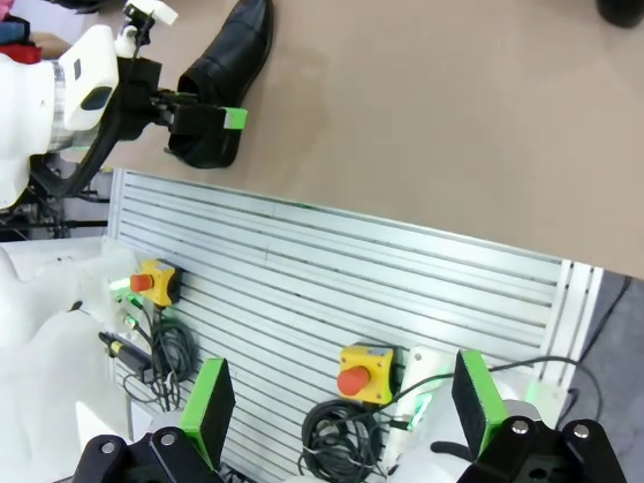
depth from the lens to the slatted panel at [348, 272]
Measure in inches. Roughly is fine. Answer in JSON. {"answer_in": 26}
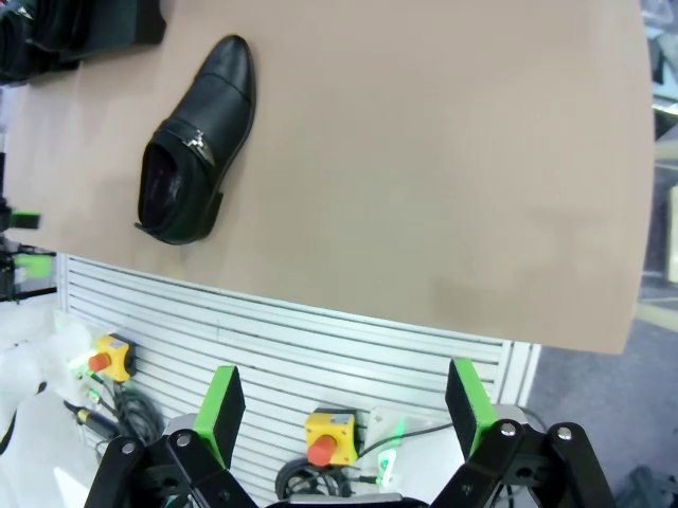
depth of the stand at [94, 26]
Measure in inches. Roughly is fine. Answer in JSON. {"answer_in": 17}
